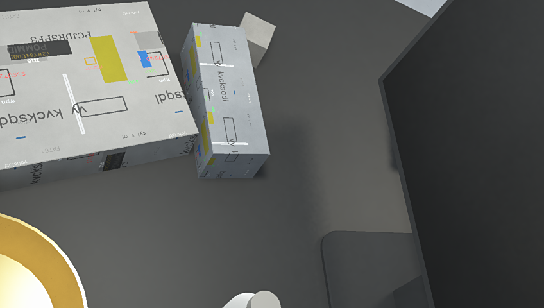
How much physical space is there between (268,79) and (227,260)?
0.289 m

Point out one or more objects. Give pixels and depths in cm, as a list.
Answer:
- box (223, 102): 78.9 cm
- cube (256, 36): 89.1 cm

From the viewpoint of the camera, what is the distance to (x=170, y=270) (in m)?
0.734

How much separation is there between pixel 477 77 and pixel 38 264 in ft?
1.663

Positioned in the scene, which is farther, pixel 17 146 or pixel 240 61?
pixel 240 61

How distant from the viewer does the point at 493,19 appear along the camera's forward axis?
0.661 m

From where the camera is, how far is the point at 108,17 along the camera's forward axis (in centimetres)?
80.2

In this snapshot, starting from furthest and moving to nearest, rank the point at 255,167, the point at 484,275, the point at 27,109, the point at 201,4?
1. the point at 201,4
2. the point at 255,167
3. the point at 27,109
4. the point at 484,275

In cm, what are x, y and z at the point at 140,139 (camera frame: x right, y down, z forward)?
(-15.2, -1.7, 73.6)

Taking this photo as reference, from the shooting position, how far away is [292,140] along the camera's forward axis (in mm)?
887

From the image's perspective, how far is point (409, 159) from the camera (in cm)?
78.5

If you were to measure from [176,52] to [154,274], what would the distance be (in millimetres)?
324

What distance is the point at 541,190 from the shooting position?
1.911 ft

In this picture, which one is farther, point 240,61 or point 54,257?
point 240,61

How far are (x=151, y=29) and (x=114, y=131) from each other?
0.165 m

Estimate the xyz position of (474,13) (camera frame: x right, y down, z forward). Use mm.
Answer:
(221, -153, 691)

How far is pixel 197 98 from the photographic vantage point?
0.810 m

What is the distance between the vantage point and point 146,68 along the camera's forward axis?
78.6 centimetres
